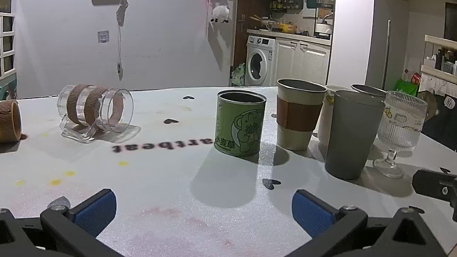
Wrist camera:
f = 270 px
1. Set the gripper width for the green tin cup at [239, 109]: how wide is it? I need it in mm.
I'd estimate 68 mm.
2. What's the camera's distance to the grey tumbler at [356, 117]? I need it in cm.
I'd say 29.4 cm.
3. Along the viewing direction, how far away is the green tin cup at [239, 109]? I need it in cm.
The camera is 36.3 cm from the green tin cup at [239, 109].
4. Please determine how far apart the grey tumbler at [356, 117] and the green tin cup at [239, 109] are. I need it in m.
Roughly 0.158 m.
